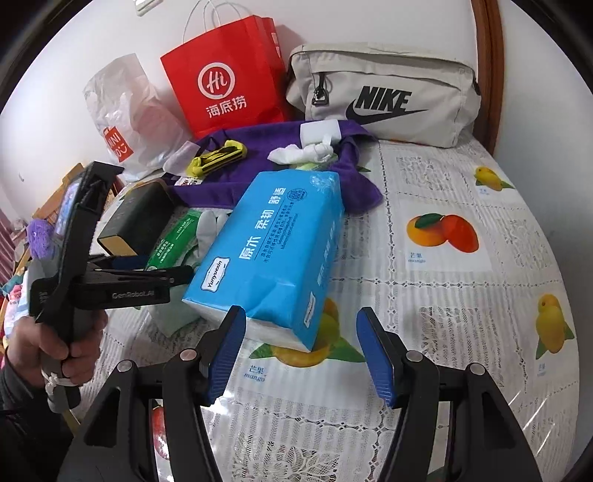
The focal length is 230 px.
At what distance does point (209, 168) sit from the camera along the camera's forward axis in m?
0.327

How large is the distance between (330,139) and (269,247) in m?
0.183

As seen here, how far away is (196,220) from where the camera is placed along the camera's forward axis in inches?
10.57

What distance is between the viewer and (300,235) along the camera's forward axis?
6.18 inches

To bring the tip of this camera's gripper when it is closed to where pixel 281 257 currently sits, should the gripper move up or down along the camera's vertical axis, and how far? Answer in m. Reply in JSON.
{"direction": "up", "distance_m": 0.033}

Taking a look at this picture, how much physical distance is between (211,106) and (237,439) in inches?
21.28

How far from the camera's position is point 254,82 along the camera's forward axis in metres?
0.342

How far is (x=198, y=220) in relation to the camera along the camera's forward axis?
0.880 feet

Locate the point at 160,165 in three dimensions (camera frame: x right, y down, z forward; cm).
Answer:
(-33.9, -20.7, 44.3)

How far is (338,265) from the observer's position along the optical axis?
205 mm

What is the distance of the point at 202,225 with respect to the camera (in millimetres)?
249

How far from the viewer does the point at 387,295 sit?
176mm

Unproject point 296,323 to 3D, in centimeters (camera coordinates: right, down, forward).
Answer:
(-0.3, 4.1, 12.8)

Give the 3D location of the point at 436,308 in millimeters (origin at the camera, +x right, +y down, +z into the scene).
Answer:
(109, 45, 158)

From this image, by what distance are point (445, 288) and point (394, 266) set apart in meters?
0.051

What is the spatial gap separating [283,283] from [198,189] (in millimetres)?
226

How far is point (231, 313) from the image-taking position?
10.6cm

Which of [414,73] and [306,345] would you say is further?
[414,73]

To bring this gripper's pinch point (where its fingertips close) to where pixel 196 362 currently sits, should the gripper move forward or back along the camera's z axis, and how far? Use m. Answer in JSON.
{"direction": "back", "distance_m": 0.058}

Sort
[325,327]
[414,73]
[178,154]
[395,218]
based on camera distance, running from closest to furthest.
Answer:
1. [325,327]
2. [395,218]
3. [414,73]
4. [178,154]

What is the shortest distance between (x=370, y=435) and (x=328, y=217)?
0.168 m

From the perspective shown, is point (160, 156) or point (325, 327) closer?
point (325, 327)

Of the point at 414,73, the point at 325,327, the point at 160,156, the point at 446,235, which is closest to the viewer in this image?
the point at 325,327

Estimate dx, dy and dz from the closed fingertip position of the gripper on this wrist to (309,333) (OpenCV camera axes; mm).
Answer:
(5, 19, 19)

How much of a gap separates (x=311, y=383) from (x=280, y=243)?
102mm

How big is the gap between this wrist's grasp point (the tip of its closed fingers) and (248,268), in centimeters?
4.7

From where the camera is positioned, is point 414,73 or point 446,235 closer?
point 446,235
